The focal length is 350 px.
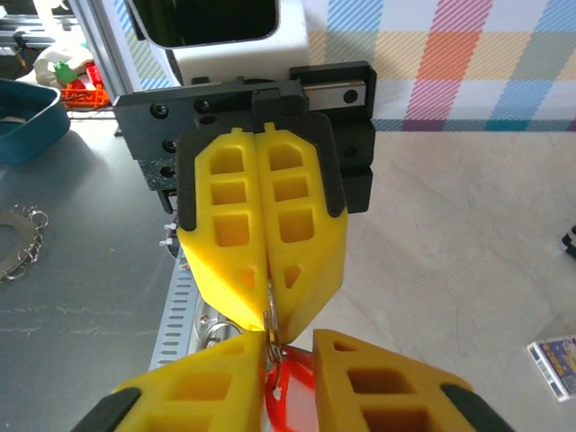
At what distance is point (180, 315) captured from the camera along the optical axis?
43.9 cm

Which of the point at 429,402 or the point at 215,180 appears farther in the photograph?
the point at 215,180

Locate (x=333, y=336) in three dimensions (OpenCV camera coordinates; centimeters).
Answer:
(1.2, 2.9, 8.5)

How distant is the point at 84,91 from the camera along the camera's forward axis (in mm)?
765

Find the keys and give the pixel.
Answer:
(280,400)

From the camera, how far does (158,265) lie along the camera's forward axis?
48.7 centimetres

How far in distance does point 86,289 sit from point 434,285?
18.02 inches

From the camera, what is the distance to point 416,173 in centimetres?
60.4

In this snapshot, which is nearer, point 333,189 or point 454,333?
point 333,189

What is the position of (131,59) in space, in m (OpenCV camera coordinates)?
(-0.279, -0.289, 0.644)

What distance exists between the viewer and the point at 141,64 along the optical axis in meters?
0.650

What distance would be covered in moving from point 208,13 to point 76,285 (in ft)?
1.502

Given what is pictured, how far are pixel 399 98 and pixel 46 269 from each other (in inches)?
26.23

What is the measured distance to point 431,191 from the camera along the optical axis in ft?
1.888

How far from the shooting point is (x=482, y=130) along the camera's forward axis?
2.464 feet

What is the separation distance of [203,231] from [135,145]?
5.8 cm

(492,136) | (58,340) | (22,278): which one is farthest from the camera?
(492,136)

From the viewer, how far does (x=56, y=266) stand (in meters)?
0.485
